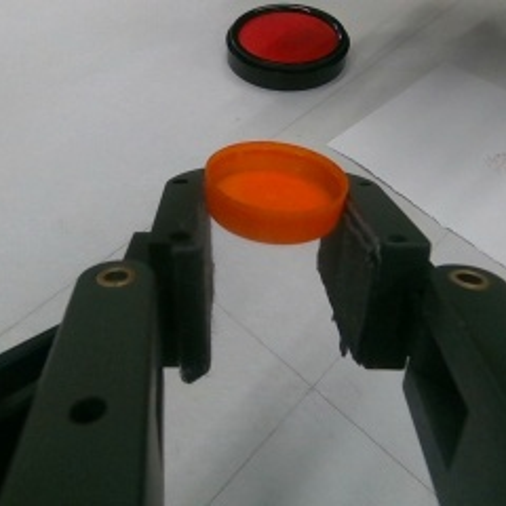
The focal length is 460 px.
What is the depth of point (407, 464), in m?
0.140
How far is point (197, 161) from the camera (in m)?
0.217
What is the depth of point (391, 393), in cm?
15.2
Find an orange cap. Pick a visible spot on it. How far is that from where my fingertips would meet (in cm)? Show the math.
Where the fingertips would meet: at (256, 233), depth ≈ 10.8 cm
Orange cap: at (302, 176), depth ≈ 11.5 cm
Ahead = object depth - fingertip depth = 11.5 - 10.8 = 0.7 cm
Right of the fingertips ≈ 1.2 cm
Down from the fingertips ≈ -1.5 cm
Straight-line distance = √(ahead² + right² + down²) = √(0.7² + 1.2² + (-1.5)²) = 2.0 cm
